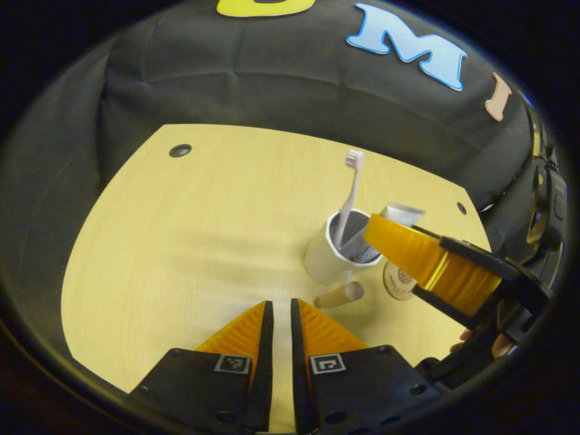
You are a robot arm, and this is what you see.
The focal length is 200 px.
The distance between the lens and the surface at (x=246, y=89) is 0.41 meters.
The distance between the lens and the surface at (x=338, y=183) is 0.39 meters.
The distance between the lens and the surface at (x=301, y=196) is 0.35 meters.
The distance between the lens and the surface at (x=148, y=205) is 0.28 meters.
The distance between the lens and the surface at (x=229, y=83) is 0.38 meters.
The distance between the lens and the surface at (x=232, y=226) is 0.29 meters.
